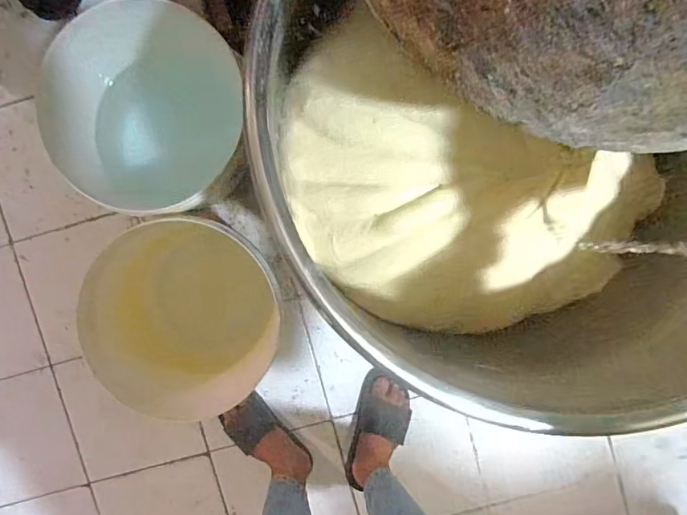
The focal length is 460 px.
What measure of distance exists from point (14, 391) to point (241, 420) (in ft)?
1.760

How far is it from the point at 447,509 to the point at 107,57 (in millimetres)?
1173

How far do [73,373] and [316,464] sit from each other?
601 mm

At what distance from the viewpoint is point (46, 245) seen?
2.927 feet

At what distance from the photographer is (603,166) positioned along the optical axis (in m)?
0.563

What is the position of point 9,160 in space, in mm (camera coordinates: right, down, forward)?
(-707, -207, 863)

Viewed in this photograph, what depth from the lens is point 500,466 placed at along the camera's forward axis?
114.6 cm

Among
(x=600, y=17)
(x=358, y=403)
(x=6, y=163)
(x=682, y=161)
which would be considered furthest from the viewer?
(x=358, y=403)

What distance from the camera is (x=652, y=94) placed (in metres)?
0.215

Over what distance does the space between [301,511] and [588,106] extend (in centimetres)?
85.8

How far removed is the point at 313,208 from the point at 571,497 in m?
1.055

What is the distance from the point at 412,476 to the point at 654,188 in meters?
0.775

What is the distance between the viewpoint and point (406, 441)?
1075 millimetres

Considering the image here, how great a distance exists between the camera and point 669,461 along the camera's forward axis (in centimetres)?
118.0

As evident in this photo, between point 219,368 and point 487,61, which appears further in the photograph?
point 219,368

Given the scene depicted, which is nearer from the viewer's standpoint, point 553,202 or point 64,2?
point 553,202

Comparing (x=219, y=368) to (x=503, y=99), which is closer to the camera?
(x=503, y=99)

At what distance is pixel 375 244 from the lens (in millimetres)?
538

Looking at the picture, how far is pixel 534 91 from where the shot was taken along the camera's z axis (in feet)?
0.808

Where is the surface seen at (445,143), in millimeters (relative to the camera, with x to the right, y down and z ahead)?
(98, -116, 488)

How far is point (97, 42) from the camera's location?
2.093 ft

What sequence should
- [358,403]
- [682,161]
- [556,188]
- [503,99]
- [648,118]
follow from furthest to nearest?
[358,403], [682,161], [556,188], [503,99], [648,118]

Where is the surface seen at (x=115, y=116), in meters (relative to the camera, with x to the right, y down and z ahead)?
(-0.406, -0.250, 0.755)
